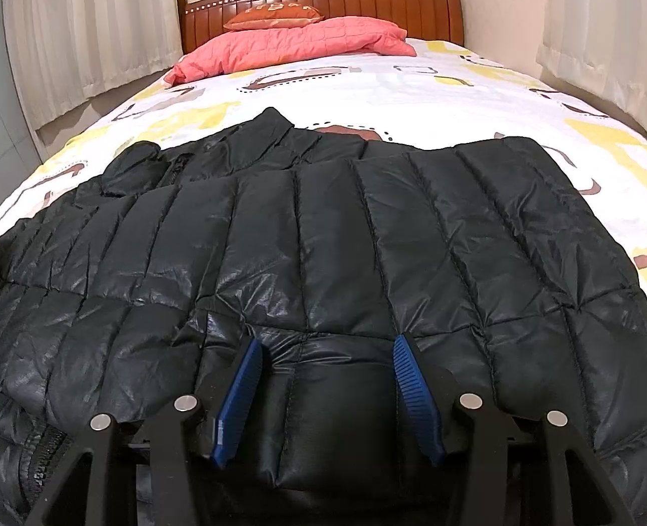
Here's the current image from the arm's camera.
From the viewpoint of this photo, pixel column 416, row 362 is 0.09 meters away.
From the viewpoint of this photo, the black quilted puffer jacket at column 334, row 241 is 0.16 meters away.
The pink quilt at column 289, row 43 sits 0.84 meters from the camera.
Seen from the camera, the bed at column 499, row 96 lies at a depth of 0.45 meters.
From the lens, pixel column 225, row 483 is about 0.08 meters away.
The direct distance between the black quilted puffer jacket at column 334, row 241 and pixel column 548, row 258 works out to 0.11 meters.
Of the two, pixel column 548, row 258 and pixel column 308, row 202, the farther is pixel column 308, row 202.
